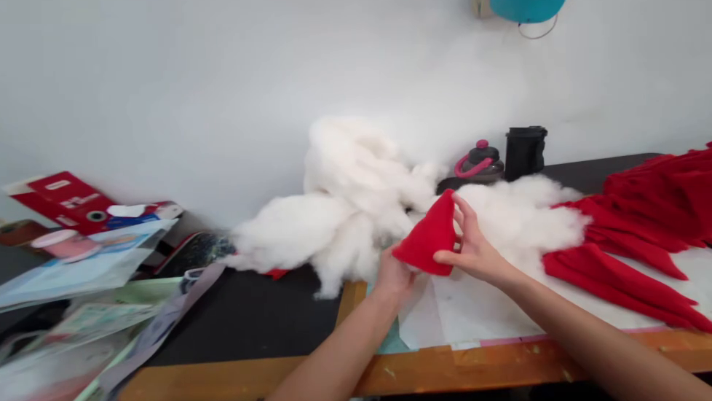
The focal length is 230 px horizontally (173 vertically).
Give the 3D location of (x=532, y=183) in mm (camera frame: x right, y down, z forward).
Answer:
(371, -48, 426)

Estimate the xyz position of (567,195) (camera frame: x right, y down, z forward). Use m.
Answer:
(0.482, -0.014, 0.446)

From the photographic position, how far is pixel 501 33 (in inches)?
16.70

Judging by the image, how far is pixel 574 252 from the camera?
296mm

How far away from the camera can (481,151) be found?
568mm

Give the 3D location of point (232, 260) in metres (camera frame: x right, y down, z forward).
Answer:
(-0.244, 0.160, 0.532)

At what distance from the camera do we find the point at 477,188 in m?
0.36

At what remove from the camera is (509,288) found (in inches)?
9.79

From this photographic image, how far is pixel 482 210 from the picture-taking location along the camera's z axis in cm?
33.8

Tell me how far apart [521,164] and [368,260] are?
48.7 cm

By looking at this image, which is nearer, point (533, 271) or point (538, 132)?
point (533, 271)

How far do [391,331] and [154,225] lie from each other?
84.0 centimetres

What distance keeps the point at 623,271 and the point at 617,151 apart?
1.805ft

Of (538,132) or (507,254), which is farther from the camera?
(538,132)

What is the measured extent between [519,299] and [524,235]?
131 mm

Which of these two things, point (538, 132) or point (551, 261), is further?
point (538, 132)

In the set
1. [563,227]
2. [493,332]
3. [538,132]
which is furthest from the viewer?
[538,132]

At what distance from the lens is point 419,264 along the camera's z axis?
29.8 cm

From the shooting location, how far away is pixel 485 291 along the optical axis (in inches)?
13.12

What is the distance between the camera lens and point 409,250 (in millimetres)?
309

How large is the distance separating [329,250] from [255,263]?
0.513 feet

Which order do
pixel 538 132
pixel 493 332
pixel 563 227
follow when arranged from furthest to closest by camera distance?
pixel 538 132
pixel 563 227
pixel 493 332

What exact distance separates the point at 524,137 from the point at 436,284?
1.545 ft
